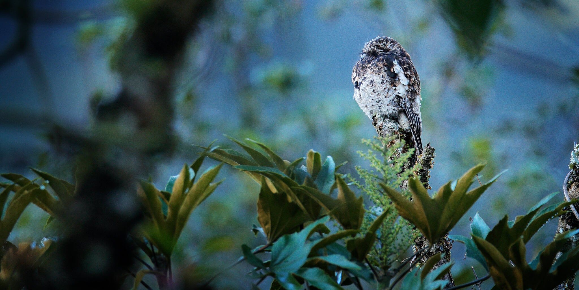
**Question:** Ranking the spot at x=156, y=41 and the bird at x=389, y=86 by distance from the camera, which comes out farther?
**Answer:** The bird at x=389, y=86.

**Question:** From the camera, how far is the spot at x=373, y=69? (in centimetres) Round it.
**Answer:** 144 cm.

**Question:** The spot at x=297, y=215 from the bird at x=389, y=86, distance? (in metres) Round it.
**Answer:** 0.91 m.

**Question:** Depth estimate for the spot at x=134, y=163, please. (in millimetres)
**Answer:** 322 mm.

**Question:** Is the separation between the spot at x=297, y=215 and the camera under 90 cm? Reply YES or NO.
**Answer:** YES.

